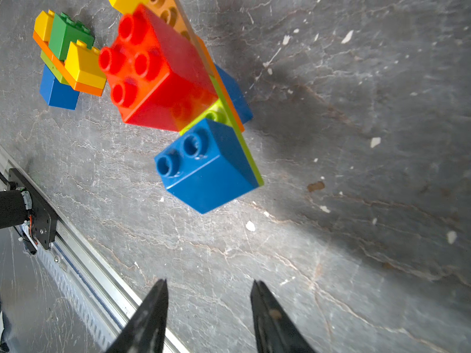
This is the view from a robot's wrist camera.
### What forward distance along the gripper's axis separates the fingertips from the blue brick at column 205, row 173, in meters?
Estimated 0.011 meters.

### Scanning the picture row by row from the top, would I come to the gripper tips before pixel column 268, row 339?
Yep.

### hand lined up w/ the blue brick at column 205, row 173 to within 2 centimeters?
Nope.

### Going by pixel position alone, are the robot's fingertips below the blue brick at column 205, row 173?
Yep.

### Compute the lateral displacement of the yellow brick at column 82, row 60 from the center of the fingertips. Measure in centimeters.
Around 14.5 centimeters left.

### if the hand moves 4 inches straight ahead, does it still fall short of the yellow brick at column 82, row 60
Yep.

